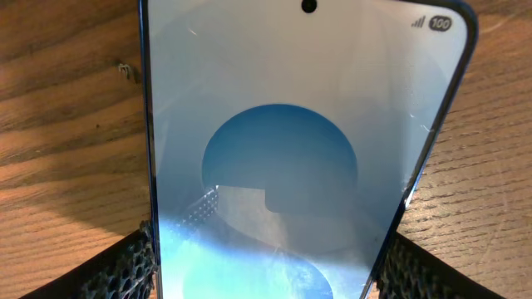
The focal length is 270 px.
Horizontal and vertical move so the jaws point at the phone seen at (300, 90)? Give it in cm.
right 0.9 cm / up 5.5 cm
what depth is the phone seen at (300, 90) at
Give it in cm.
7.1 cm
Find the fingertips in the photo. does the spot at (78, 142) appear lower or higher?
higher
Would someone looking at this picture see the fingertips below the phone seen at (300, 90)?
yes
